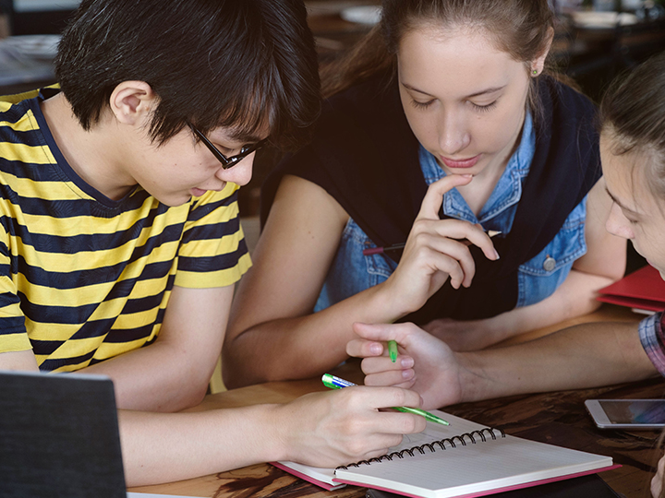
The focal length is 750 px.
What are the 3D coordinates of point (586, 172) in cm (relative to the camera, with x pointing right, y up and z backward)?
(48, 14, -140)

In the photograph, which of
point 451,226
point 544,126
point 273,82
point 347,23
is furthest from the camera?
point 347,23

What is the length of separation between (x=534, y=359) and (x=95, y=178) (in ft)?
2.34

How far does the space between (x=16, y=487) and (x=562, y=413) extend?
752 mm

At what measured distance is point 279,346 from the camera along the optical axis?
1.25 meters

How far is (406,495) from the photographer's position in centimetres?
85

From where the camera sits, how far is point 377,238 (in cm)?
134

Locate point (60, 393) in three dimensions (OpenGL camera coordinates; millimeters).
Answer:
(-205, -109, -581)

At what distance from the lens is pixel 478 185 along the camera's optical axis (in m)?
1.42

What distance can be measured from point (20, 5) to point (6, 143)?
3.15 m

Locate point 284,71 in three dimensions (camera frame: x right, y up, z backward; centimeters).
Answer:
(-6, 23, -99)

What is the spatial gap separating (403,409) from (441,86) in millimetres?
488

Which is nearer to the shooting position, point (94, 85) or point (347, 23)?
point (94, 85)

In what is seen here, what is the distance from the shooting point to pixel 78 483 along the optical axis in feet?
2.04

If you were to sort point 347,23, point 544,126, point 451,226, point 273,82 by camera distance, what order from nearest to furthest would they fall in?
1. point 273,82
2. point 451,226
3. point 544,126
4. point 347,23

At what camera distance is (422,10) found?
1156 millimetres

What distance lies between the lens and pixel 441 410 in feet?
3.59

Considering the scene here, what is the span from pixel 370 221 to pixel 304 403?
448 millimetres

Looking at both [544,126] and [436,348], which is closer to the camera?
[436,348]

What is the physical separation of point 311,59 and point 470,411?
21.7 inches

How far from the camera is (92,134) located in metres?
1.05

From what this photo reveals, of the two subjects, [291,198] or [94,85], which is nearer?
[94,85]

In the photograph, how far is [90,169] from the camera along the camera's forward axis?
42.2 inches
